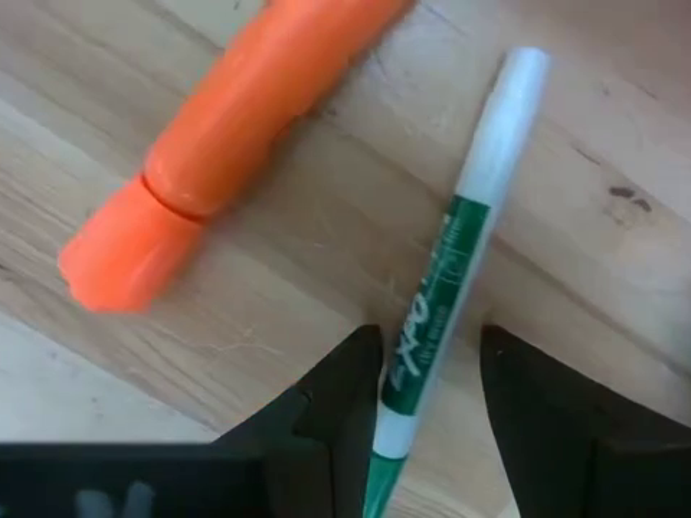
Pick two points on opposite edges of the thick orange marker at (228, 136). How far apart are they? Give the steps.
True size ~ 1.7 cm
Endpoints: (188, 101), (263, 167)
Size in pixels = sqrt((263 - 188)**2 + (167 - 101)**2) = 100 px
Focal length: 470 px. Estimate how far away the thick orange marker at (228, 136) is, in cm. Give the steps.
Depth = focal length * true size / size in pixels = 470 * 1.7 / 100 = 8.0 cm
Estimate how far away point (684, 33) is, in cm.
8.9
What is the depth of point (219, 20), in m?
0.088
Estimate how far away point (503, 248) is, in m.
0.100
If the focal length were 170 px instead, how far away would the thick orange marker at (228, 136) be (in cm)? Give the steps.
Depth = focal length * true size / size in pixels = 170 * 1.7 / 100 = 2.9 cm
